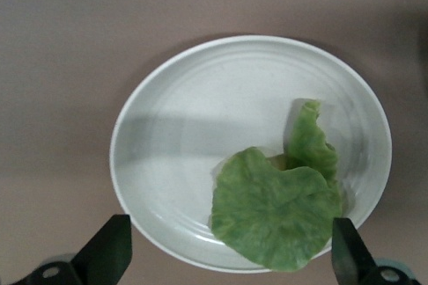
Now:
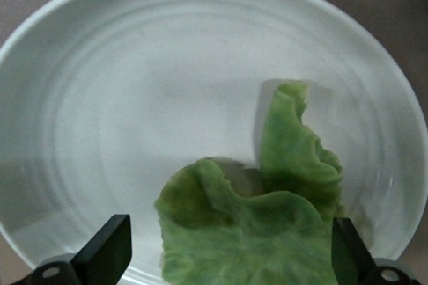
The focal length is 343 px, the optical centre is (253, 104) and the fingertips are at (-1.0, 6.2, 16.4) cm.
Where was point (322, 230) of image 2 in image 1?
[325, 195]
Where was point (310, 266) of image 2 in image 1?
[312, 223]
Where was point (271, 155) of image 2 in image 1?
[296, 145]
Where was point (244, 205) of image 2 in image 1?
[276, 177]
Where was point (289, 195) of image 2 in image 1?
[307, 169]
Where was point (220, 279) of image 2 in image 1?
[250, 233]
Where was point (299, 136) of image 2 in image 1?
[314, 134]
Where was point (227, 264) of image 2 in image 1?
[255, 223]
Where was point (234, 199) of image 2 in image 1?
[269, 173]
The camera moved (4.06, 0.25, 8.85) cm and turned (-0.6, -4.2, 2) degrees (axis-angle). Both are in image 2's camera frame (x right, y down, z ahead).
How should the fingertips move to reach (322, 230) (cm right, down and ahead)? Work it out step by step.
In image 1: (325, 195)
Lens distortion: small
Corrected for the turn = (325, 195) rotated by (0.6, 4.2, -2) degrees = (355, 190)
Parallax in y = 190 − 230 = -40 px
Pixels from centre = 190 − 104 = 86 px
Depth = (focal length × move down − pixels from centre × move ahead) ÷ parallax = (343 × 0.25 − 86 × 8.85) ÷ (-40) = (85.75 − 761.1) ÷ (-40) = -675.35 ÷ (-40) = 16.9 cm
Right of the camera = (x − centre x) × depth ÷ focal length = (322 − 253) × 16.9 ÷ 343 = 3.4 cm
Down from the camera = (y − centre y) × depth ÷ focal length = (230 − 104) × 16.9 ÷ 343 = 6.2 cm
From the fingertips = (right, down, depth) − fingertips = (3.4, 6.2, 16.9) − (-1.0, 6.2, 16.4) = (4.4, 0.0, 0.5) cm
Would the fingertips close on that exact spot? maybe
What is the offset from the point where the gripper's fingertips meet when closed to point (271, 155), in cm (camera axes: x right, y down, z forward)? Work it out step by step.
In image 1: (296, 145)
Lens distortion: small
Corrected for the turn = (296, 145) rotated by (0.6, 4.2, -2) degrees = (323, 140)
Parallax in x = 323 − 271 = 52 px
Pixels from centre = 323 − 253 = 70 px
Depth = (focal length × move right − pixels from centre × move ahead) ÷ parallax = (343 × 4.06 − 70 × 8.85) ÷ 52 = (1392.58 − 619.5) ÷ 52 = 773.08 ÷ 52 = 14.9 cm
Right of the camera = (x − centre x) × depth ÷ focal length = (271 − 253) × 14.9 ÷ 343 = 0.8 cm
Down from the camera = (y − centre y) × depth ÷ focal length = (155 − 104) × 14.9 ÷ 343 = 2.2 cm
From the fingertips = (right, down, depth) − fingertips = (0.8, 2.2, 14.9) − (-1.0, 6.2, 16.4) = (1.8, -4.0, -1.5) cm
Would the fingertips close on that exact spot? no
